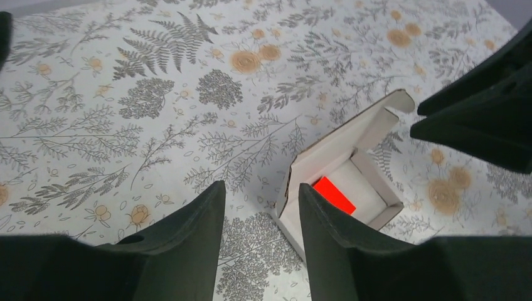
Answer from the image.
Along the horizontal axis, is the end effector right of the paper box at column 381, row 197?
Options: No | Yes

No

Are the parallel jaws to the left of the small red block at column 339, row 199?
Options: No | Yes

Yes

